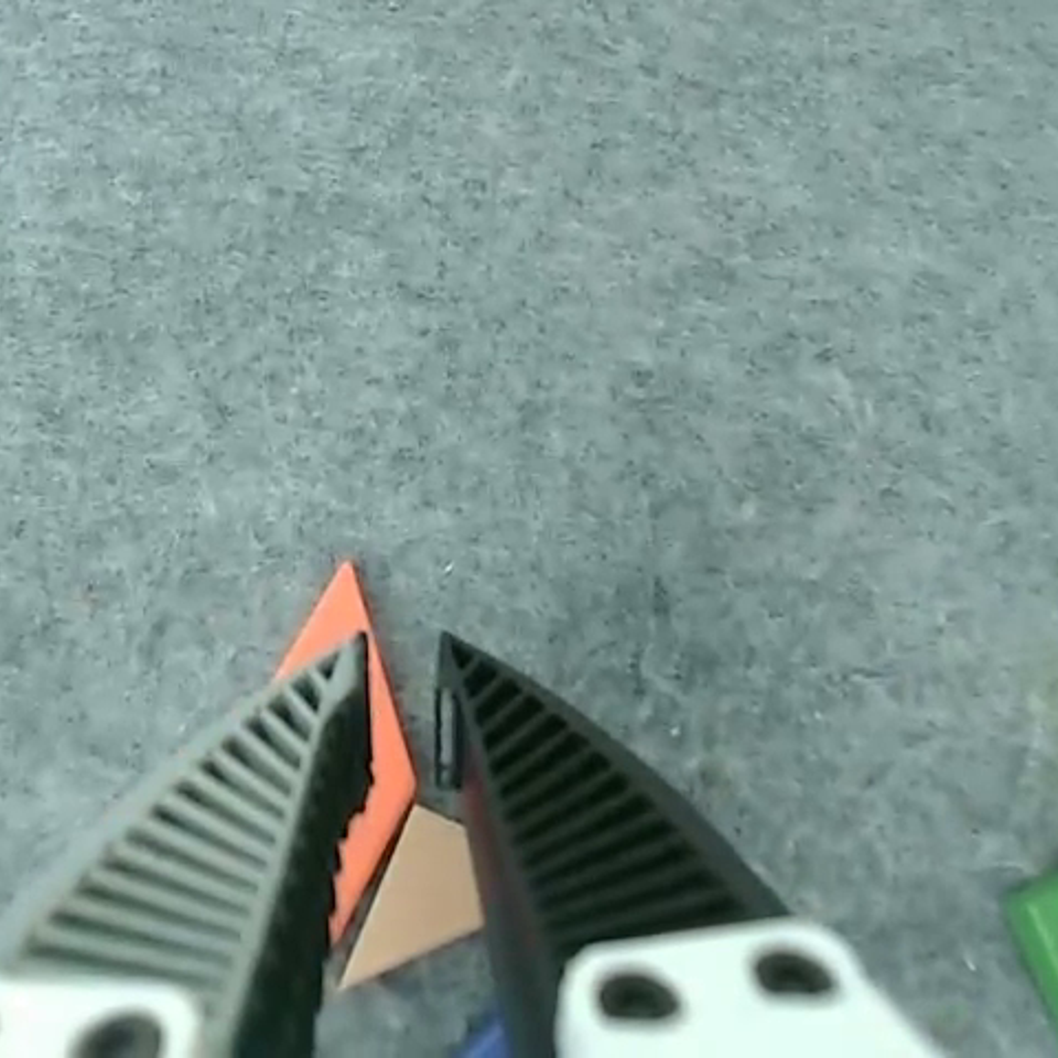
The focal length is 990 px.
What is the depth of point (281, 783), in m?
0.102
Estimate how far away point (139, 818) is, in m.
0.095
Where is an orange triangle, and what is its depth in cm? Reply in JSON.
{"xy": [342, 616], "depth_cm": 19.5}
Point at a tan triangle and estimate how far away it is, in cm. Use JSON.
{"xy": [426, 904], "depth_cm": 17.8}
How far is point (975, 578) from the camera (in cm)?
22.9
